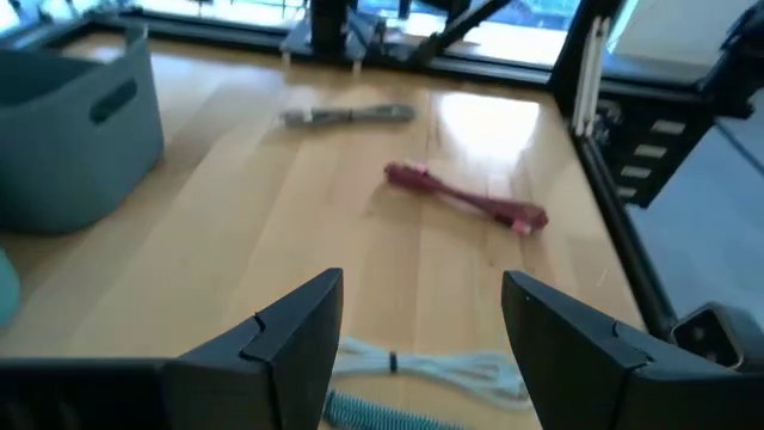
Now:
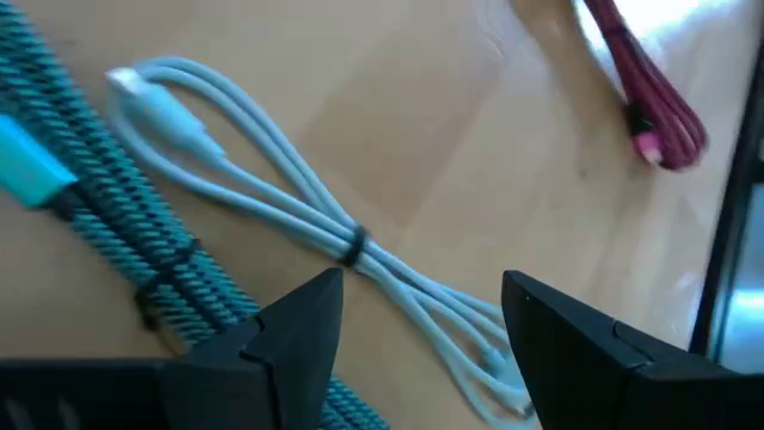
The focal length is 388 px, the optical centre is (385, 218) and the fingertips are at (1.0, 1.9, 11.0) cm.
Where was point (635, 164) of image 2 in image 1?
[520, 239]
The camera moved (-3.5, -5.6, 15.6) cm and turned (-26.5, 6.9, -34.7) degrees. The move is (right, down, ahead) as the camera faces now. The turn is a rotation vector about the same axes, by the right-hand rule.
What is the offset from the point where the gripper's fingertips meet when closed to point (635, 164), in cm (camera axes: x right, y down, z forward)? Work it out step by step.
Match in image 1: (520, 239)
Lens distortion: small
With the camera's turn undone = (520, 239) rotated by (26.5, -6.9, 34.7) degrees = (493, 128)
Parallax in x = 493 - 635 = -142 px
Pixels from centre = 493 - 385 = 108 px
Depth = (focal length × move right - pixels from centre × move ahead) / parallax = (388 × (-3.5) - 108 × 15.6) / (-142) = (-1358 - 1684.8) / (-142) = -3042.8 / (-142) = 21.4 cm
Right of the camera ≈ 14.0 cm
Down from the camera ≈ -3.1 cm
From the fingertips = (right, down, depth) - fingertips = (14.0, -3.1, 21.4) - (1.0, 1.9, 11.0) = (13.0, -5.0, 10.4) cm
Between the fingers? no
